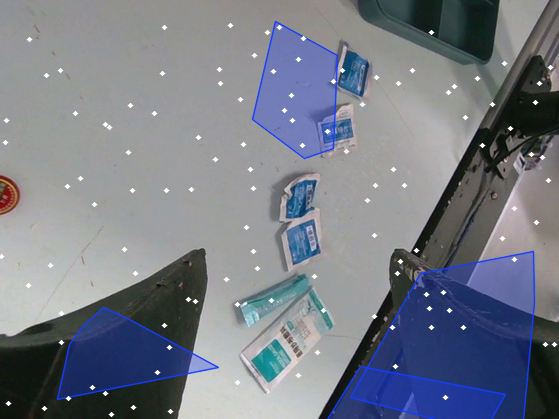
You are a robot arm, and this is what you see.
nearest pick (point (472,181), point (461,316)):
point (461,316)
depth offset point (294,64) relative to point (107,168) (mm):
69
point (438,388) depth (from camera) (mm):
95
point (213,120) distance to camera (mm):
318
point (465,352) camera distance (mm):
79
